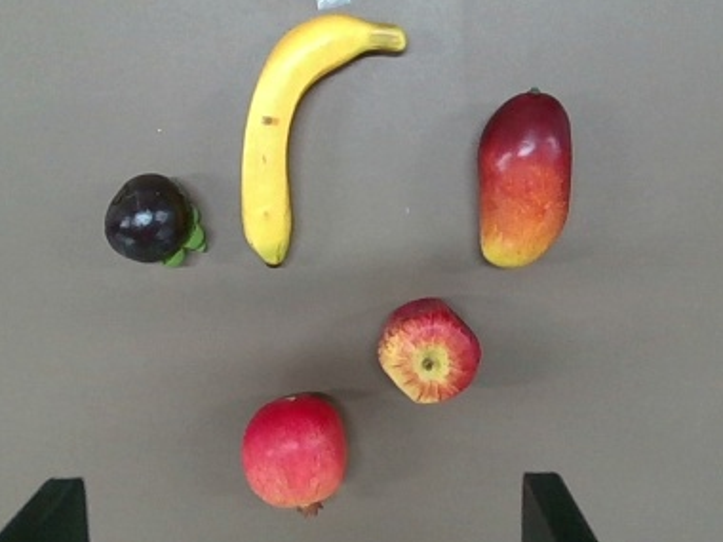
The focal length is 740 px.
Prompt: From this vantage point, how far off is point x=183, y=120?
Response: 53.3 cm

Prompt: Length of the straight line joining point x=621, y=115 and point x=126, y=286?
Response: 38.8 cm

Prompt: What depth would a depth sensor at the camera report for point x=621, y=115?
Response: 52.3 cm

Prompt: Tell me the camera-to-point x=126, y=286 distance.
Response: 56.2 cm

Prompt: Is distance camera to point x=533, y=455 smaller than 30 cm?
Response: no

